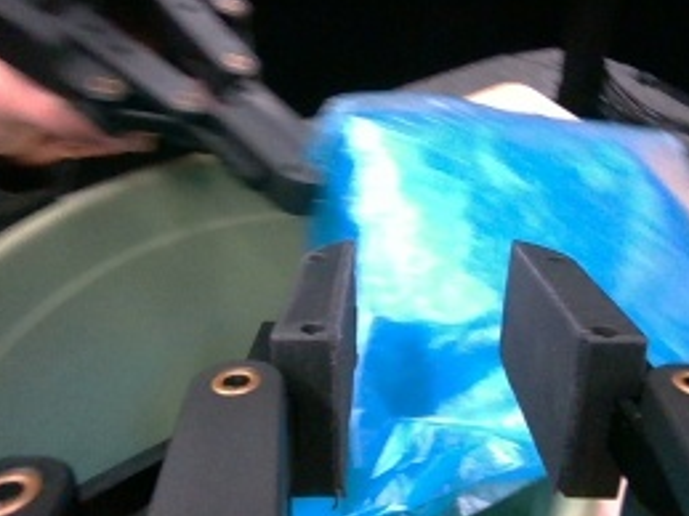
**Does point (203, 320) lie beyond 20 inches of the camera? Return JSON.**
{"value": false}

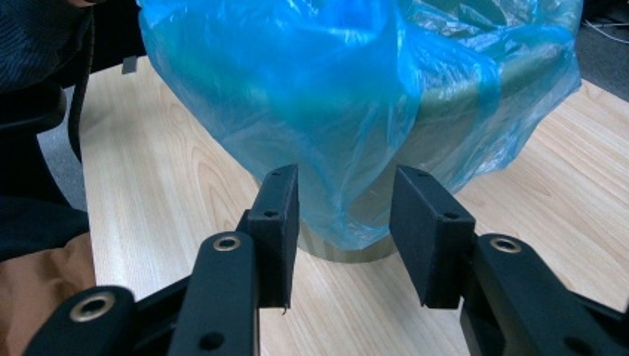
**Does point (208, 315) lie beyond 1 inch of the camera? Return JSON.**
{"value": true}

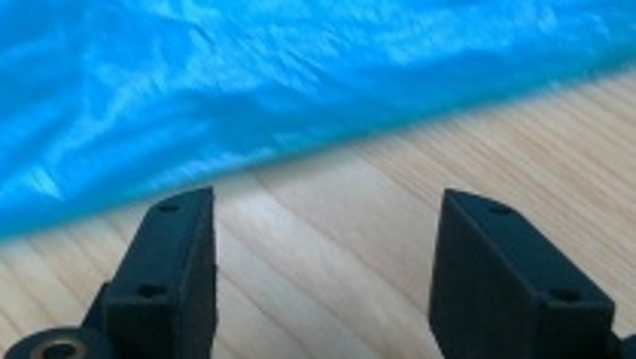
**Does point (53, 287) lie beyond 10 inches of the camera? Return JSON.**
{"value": false}

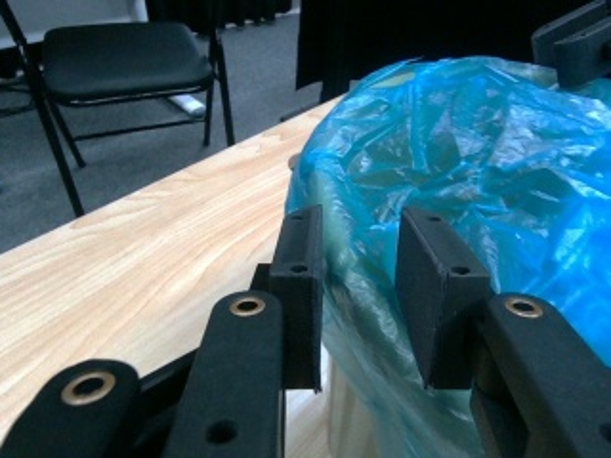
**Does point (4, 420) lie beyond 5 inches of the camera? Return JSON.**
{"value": true}

